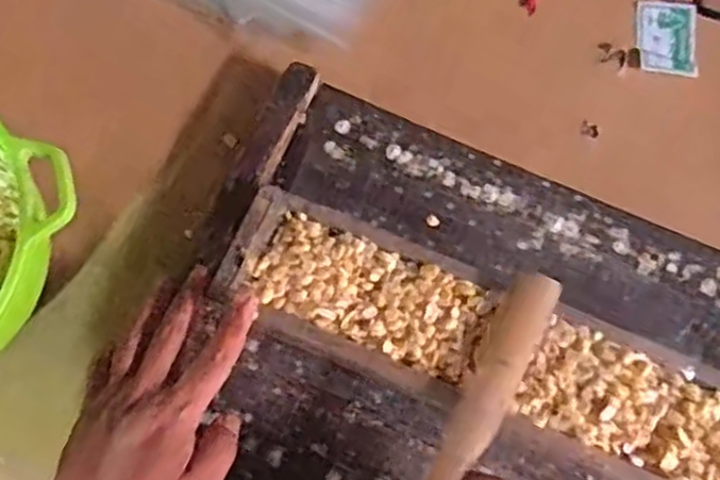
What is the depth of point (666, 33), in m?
0.59
